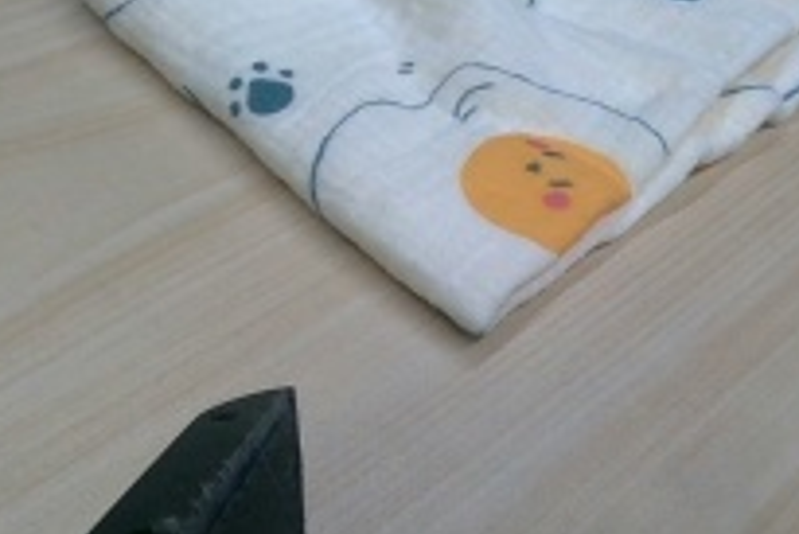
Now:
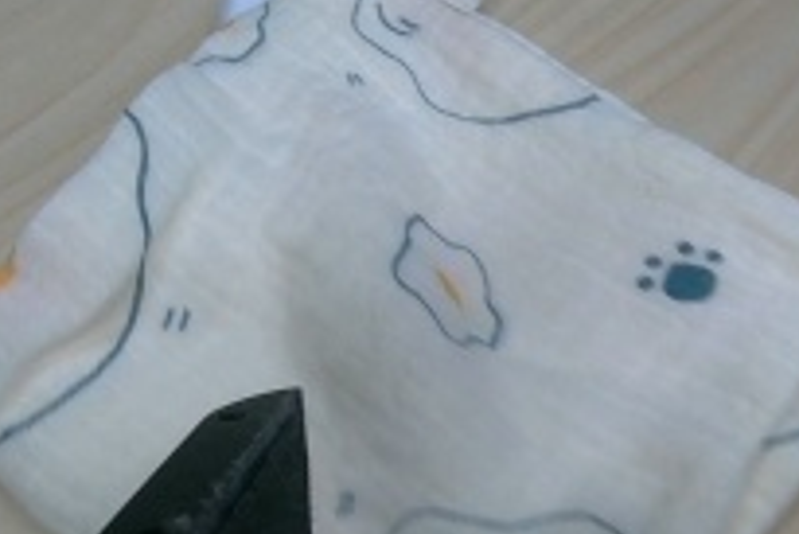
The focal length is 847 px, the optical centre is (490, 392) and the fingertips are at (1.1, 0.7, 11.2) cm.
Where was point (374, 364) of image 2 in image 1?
out of view
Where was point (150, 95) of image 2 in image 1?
out of view
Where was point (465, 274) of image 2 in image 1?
out of view
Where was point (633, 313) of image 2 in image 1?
[638, 3]
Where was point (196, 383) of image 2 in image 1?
out of view
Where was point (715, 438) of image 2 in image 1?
[698, 65]
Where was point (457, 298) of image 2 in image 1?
out of view
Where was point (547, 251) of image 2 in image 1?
out of view
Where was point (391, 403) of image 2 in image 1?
out of view
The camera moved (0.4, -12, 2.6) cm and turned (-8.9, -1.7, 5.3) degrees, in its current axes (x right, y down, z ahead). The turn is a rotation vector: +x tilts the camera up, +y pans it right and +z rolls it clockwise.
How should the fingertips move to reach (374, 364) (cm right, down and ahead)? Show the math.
In image 1: out of view, so can't triangulate
Estimated depth: about 15.8 cm
Right of the camera = (x - centre x) * depth / focal length = (374 - 490) * 15.8 / 847 = -2.2 cm
Down from the camera = (y - centre y) * depth / focal length = (364 - 392) * 15.8 / 847 = -0.5 cm
Offset = (right, down, depth) - fingertips = (-2.2, -0.5, 15.8) - (1.1, 0.7, 11.2) = (-3.3, -1.2, 4.6) cm
Between the fingers? no
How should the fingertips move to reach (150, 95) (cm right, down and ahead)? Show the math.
In image 1: out of view, so can't triangulate
Estimated depth: about 17.7 cm
Right of the camera = (x - centre x) * depth / focal length = (150 - 490) * 17.7 / 847 = -7.1 cm
Down from the camera = (y - centre y) * depth / focal length = (95 - 392) * 17.7 / 847 = -6.2 cm
Offset = (right, down, depth) - fingertips = (-7.1, -6.2, 17.7) - (1.1, 0.7, 11.2) = (-8.2, -6.9, 6.5) cm
Between the fingers? no
